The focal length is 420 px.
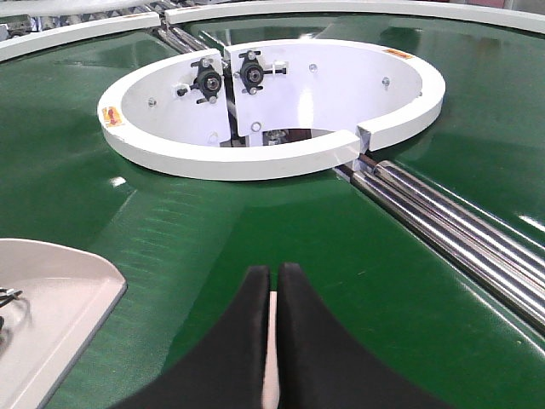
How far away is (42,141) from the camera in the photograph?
72.9 cm

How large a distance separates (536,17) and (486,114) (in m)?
0.67

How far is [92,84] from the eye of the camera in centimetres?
96.3

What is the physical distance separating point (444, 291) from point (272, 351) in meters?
0.34

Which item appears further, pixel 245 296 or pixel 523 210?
pixel 523 210

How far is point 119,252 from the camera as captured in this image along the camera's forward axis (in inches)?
18.84

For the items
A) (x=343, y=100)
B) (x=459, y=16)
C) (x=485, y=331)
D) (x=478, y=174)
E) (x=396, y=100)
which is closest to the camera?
(x=485, y=331)

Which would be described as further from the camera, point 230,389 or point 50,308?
point 50,308

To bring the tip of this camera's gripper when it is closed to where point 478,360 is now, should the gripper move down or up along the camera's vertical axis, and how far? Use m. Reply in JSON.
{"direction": "down", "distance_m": 0.107}

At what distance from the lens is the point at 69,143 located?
0.72 meters

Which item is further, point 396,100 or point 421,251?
point 396,100

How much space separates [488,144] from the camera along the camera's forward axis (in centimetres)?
65.4

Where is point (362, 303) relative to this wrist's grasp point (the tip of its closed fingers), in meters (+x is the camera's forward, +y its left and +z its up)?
(0.281, -0.085, -0.077)

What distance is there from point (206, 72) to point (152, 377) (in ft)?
2.52

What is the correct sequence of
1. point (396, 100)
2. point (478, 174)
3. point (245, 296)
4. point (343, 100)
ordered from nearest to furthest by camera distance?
1. point (245, 296)
2. point (478, 174)
3. point (396, 100)
4. point (343, 100)

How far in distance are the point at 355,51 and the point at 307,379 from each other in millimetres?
1011

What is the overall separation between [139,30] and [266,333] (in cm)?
148.7

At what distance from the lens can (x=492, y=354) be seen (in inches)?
13.83

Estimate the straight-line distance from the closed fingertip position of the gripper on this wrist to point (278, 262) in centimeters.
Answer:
33.6

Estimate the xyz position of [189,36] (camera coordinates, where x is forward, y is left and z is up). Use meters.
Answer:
(1.298, 0.255, 0.478)

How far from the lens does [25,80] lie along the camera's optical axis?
3.315 ft

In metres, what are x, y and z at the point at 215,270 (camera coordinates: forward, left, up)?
(0.448, 0.060, -0.084)

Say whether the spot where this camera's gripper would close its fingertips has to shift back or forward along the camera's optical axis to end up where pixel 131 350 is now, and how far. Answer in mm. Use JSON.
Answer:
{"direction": "forward", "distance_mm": 251}

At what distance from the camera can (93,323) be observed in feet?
1.30

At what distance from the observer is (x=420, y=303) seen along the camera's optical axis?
1.306 ft

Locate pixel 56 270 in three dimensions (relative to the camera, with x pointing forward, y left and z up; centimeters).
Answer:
(43.8, 22.3, -8.2)

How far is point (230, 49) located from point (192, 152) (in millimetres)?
517
